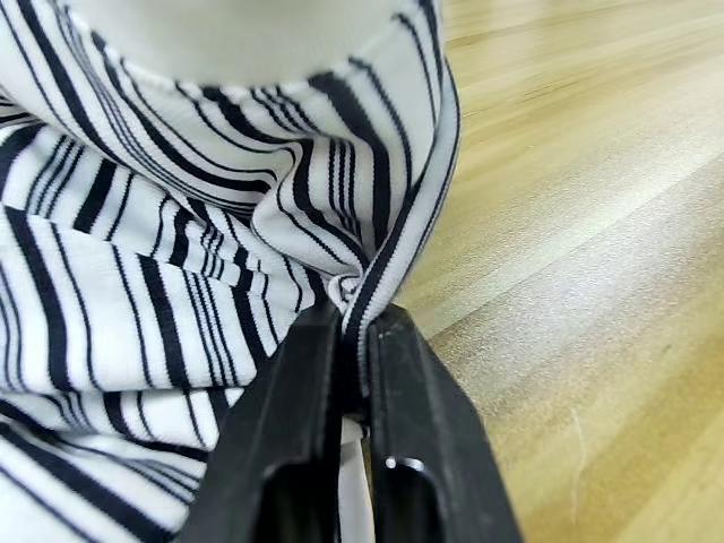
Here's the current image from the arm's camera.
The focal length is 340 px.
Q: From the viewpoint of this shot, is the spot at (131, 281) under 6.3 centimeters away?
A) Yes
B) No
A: B) No
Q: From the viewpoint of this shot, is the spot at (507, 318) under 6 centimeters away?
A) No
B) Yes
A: A) No
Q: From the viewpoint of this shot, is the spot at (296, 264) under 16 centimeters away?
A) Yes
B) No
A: A) Yes
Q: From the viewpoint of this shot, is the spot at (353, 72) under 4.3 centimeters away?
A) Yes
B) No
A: B) No
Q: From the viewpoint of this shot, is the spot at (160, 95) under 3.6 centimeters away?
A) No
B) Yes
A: A) No
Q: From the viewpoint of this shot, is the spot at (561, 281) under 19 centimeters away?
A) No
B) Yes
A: B) Yes
